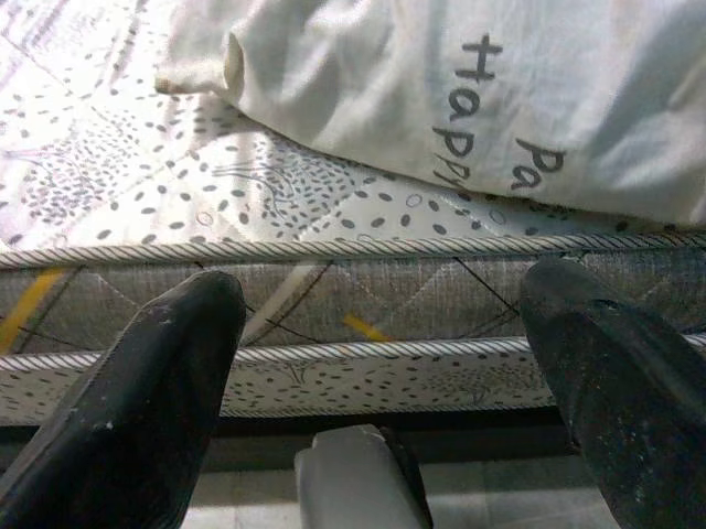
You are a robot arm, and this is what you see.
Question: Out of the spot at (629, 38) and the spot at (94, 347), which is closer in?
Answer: The spot at (629, 38).

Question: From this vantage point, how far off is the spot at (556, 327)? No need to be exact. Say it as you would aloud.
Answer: Eighty-three millimetres.

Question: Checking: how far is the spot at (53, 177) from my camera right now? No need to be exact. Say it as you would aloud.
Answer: Two hundred seventy-eight millimetres.

